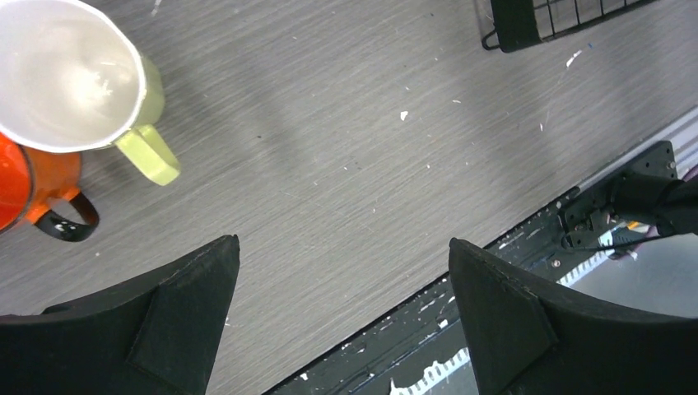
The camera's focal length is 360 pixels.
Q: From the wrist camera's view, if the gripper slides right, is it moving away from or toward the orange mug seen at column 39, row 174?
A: away from
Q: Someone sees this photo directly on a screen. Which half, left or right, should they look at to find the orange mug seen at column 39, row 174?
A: left
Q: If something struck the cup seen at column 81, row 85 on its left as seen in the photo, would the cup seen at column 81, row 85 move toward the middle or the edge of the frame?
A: the middle
